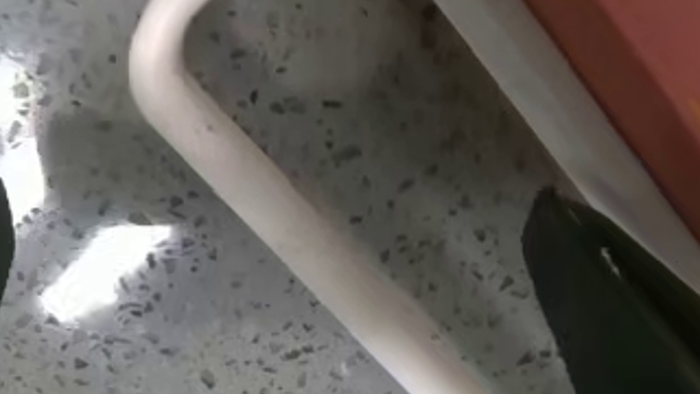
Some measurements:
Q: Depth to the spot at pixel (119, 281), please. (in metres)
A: 0.155 meters from the camera.
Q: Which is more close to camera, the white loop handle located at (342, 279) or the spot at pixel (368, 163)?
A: Should be the white loop handle located at (342, 279).
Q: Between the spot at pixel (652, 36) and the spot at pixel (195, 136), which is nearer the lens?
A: The spot at pixel (195, 136), by the look of it.
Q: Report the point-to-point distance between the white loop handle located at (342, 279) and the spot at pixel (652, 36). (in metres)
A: Estimated: 0.084 meters.
